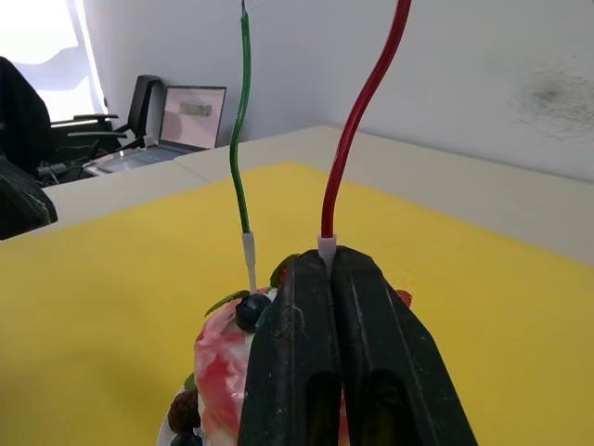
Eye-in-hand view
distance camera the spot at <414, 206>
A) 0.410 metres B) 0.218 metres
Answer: A)
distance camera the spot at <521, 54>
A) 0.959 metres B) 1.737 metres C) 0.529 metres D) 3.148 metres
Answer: C)
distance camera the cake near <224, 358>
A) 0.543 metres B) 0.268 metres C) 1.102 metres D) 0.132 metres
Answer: D)
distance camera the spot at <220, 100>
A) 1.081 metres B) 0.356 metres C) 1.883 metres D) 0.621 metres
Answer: A)
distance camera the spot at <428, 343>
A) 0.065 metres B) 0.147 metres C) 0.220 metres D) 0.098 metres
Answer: A)
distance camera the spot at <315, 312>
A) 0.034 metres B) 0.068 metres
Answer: B)
